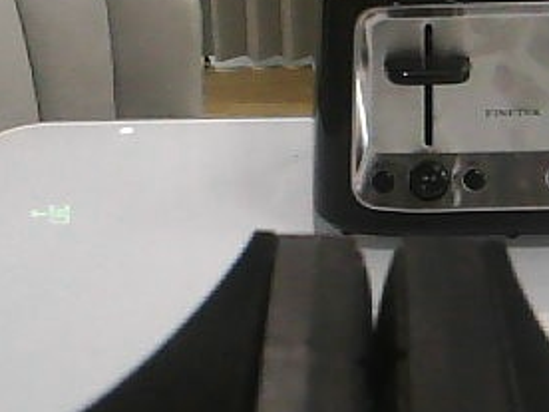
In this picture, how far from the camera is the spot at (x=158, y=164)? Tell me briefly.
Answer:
About 83.7 centimetres.
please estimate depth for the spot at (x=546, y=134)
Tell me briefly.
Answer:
Close to 61.9 centimetres.
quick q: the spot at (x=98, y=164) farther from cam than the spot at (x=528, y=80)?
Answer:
Yes
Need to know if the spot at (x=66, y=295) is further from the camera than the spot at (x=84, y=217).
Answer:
No
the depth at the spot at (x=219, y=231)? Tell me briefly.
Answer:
Depth: 69.5 centimetres.
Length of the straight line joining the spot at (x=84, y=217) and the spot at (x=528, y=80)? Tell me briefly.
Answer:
I'd say 33.7 centimetres.
